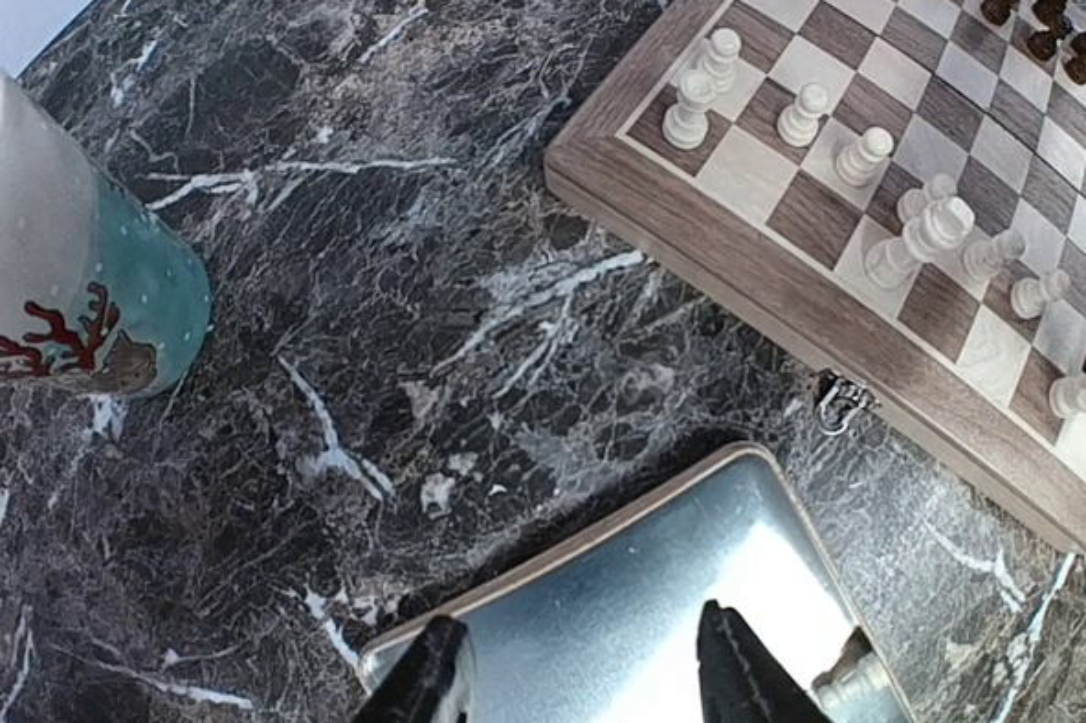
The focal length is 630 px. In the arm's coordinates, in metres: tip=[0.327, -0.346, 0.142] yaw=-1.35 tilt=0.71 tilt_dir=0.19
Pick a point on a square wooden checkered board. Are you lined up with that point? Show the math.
Square wooden checkered board: at (841, 15)
Spot straight below the gripper: (574, 560)
Error right in the picture ≈ 0.123 m
Error up in the picture ≈ 0.220 m
Picture right, in the arm's axes = (cos(yaw), sin(yaw)) = (cos(-1.35), sin(-1.35)) = (0.219, -0.976)
Picture up, in the arm's axes = (-sin(yaw), cos(yaw)) = (0.976, 0.219)
Move = error right * picture right + error up * picture up = 0.123 * (0.219, -0.976) + 0.220 * (0.976, 0.219) = (0.242, -0.072) m
Target = tip + move = (0.327, -0.346) + (0.242, -0.072) = (0.569, -0.418) m
Length of the move = sqrt(0.242^2 + (-0.072)^2) = 0.252 m
Lined up (within 0.02 m)? 0.252 >= 0.02, so no
